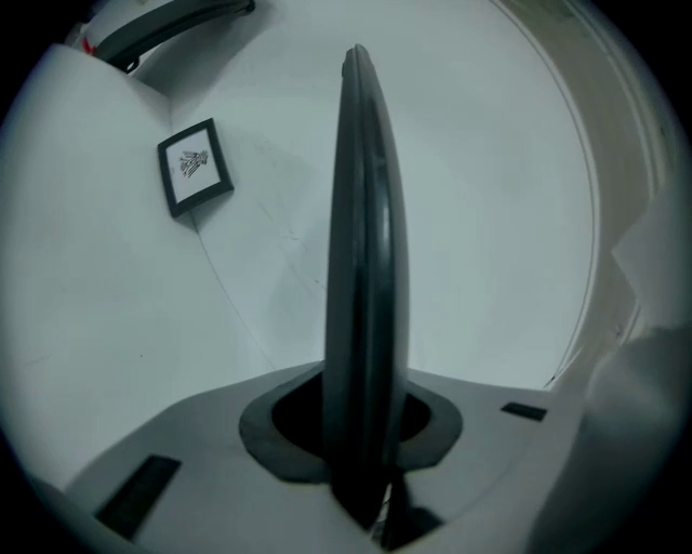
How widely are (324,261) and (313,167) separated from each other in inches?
5.59

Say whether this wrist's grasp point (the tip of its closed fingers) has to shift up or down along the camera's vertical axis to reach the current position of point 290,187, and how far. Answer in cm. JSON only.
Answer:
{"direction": "up", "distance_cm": 18.5}

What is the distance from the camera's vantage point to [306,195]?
21.9 cm

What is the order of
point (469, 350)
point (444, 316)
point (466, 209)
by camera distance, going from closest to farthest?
point (466, 209)
point (444, 316)
point (469, 350)

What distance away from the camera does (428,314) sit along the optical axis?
0.291m

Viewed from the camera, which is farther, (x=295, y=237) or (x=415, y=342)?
(x=415, y=342)

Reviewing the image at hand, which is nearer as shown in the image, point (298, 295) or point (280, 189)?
point (280, 189)

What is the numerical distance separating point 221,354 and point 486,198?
2.058 ft

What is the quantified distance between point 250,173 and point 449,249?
346 mm

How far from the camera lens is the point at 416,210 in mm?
234

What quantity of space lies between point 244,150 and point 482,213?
0.418 metres

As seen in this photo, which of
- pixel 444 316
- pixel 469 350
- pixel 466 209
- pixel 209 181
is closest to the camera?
pixel 209 181

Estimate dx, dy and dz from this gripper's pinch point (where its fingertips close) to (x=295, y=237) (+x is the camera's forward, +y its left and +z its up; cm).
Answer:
(12.6, 8.3, 11.4)

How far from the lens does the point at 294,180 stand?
211mm

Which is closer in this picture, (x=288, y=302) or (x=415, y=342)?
(x=288, y=302)

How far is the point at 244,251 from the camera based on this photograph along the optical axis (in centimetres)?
23.5

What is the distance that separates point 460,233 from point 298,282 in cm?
29.0

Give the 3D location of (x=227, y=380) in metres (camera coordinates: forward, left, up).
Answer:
(0.315, 0.294, -0.256)

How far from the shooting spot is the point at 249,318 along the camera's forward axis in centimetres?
26.9

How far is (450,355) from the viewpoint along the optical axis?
0.332m

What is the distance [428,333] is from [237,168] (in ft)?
1.489

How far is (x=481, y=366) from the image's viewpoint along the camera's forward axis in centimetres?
36.4

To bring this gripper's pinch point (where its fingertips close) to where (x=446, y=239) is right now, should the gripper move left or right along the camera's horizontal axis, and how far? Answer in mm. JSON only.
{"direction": "right", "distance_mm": 163}

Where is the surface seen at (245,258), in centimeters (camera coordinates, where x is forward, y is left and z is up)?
(23.8, 16.0, 3.2)

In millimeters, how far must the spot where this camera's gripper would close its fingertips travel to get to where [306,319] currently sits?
184

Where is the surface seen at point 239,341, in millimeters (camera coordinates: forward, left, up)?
(283, 214, -128)

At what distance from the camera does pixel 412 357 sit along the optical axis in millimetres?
321
